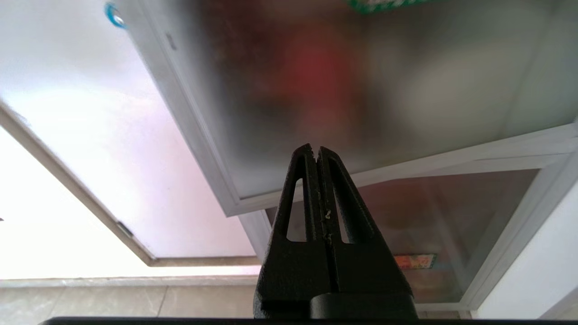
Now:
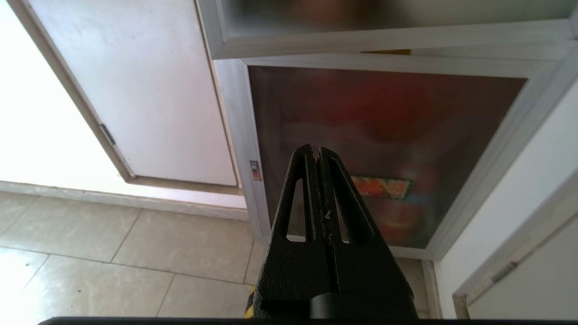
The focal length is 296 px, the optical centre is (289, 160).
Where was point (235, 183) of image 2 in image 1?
[254, 253]
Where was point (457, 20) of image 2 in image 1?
[463, 143]
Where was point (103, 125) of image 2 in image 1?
[119, 222]
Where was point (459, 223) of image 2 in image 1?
[491, 282]
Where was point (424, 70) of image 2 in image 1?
[434, 172]
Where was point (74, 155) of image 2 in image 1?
[95, 250]
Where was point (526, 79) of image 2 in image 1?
[539, 169]
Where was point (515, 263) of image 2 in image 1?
out of view
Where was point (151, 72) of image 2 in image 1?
[160, 176]
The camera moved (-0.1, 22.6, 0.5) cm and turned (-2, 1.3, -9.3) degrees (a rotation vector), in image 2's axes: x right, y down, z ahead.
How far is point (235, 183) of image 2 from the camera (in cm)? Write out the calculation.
In image 1: (254, 253)
Lens distortion: small
Without the rotation = (254, 253) rotated by (2, -1.3, 9.3) degrees = (234, 235)
Disparity in y = 235 - 183 = 52 px
Pixels from centre = 235 - 160 = 75 px
Depth = (focal length * move down - pixels from centre * move ahead) / disparity = (296 * 22.6 - 75 * 0.5) / 52 = (6689.6 - 37.5) / 52 = 6652.1 / 52 = 127.9 cm
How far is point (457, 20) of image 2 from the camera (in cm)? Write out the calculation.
In image 1: (463, 143)
Lens distortion: small
Without the rotation = (463, 143) rotated by (2, -1.3, 9.3) degrees = (456, 160)
Disparity in y = 160 - 20 = 140 px
Pixels from centre = 160 - 160 = 0 px
Depth = (focal length * move down - pixels from centre * move ahead) / disparity = (296 * 22.6 - 0 * 0.5) / 140 = (6689.6 - 0) / 140 = 6689.6 / 140 = 47.8 cm
